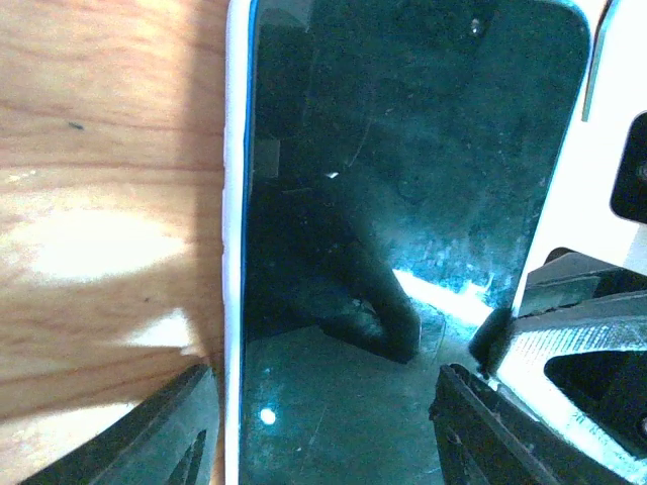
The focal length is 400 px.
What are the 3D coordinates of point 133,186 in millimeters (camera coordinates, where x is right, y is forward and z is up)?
(-33, 69, 10)

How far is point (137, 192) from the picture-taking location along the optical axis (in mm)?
70

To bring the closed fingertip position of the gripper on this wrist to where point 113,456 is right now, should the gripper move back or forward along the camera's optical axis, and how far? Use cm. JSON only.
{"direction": "back", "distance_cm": 4.0}

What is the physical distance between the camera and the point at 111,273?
2.78 inches

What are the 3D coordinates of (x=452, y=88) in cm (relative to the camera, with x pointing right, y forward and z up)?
(2.7, 7.9, 3.1)

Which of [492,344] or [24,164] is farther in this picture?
[492,344]

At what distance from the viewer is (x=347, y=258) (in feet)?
0.278

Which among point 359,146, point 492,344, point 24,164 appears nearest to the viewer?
point 24,164

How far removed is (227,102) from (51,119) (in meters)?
0.028

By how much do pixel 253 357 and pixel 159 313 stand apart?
0.022 m

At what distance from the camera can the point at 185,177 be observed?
0.252ft

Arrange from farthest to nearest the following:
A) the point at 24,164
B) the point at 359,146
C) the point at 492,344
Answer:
the point at 492,344 > the point at 359,146 > the point at 24,164

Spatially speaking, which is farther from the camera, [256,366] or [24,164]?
[256,366]

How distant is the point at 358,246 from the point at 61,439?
2.64 inches

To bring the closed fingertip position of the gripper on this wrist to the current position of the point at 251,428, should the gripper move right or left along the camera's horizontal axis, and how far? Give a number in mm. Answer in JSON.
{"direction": "left", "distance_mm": 18}

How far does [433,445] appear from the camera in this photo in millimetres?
114

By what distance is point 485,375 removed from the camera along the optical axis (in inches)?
4.28

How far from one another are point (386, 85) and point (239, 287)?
0.049m

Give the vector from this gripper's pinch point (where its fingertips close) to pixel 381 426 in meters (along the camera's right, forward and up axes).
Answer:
(0.015, 0.009, -0.014)

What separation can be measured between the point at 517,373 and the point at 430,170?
0.197 feet

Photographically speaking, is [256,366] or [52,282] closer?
[52,282]

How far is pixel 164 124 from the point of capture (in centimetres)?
7.1

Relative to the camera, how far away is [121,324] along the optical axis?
0.246 feet

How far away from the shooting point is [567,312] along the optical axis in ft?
0.349

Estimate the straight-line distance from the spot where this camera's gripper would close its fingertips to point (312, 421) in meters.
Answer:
0.010

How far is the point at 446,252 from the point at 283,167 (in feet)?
0.141

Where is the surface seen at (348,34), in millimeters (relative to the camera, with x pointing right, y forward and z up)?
(5, 71, 38)
